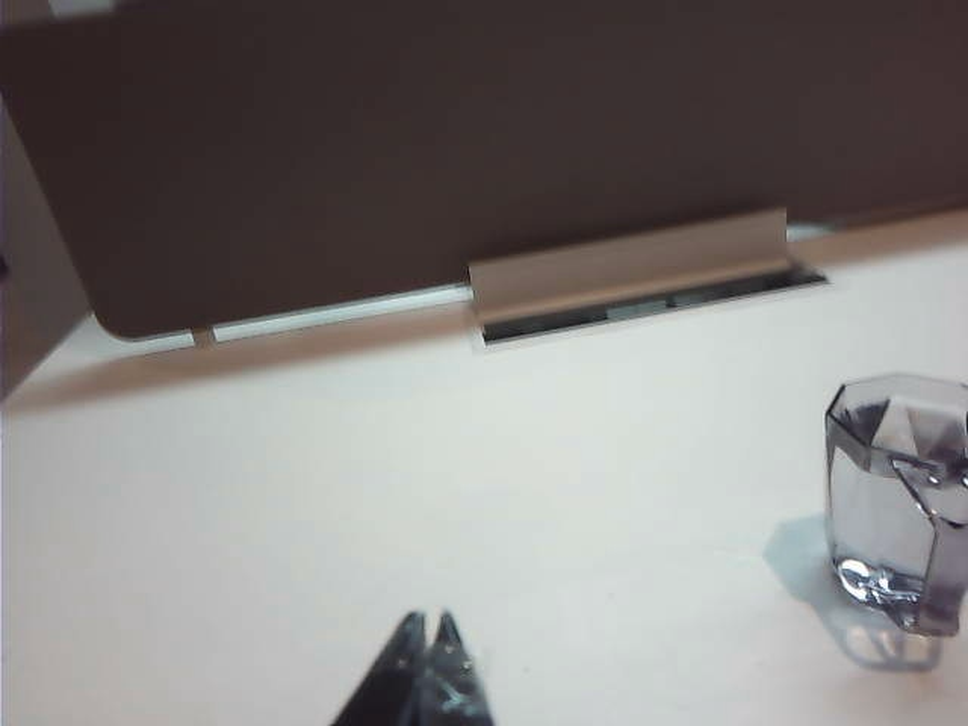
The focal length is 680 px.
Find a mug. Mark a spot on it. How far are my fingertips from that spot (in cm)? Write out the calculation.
Where the fingertips would meet: pixel (429, 640), depth ≈ 9.5 cm
Mug: pixel (900, 501), depth ≈ 30.6 cm
Forward = object depth − fingertip depth = 30.6 − 9.5 = 21.1 cm
Right of the fingertips ≈ 18.8 cm
Down from the fingertips ≈ 2.3 cm
Straight-line distance = √(forward² + right² + down²) = √(21.1² + 18.8² + 2.3²) = 28.4 cm
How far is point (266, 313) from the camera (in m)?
0.77
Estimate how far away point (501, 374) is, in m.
0.64
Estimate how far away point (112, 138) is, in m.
0.67
